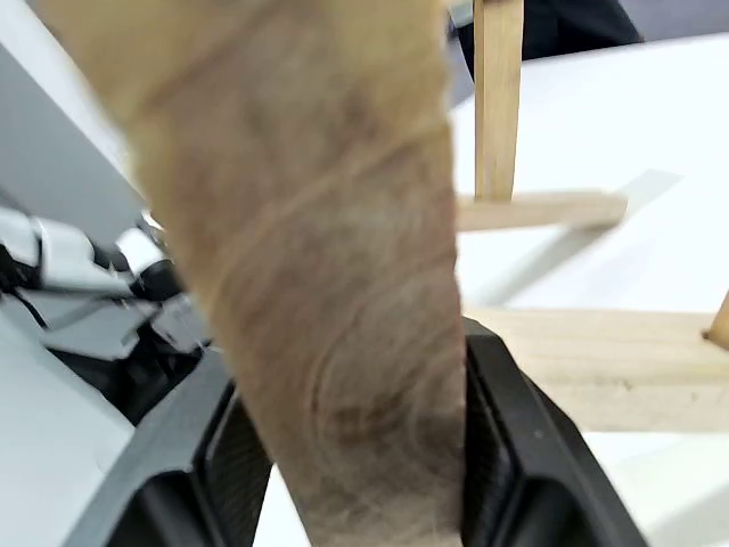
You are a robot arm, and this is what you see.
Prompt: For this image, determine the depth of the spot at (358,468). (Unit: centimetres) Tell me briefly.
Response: From the viewpoint of this photo, the spot at (358,468) is 6.0 centimetres away.

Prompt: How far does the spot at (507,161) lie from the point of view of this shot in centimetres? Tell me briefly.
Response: Looking through the camera, the spot at (507,161) is about 21.8 centimetres away.

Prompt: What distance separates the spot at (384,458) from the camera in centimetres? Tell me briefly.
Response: The spot at (384,458) has a depth from the camera of 6.0 centimetres.

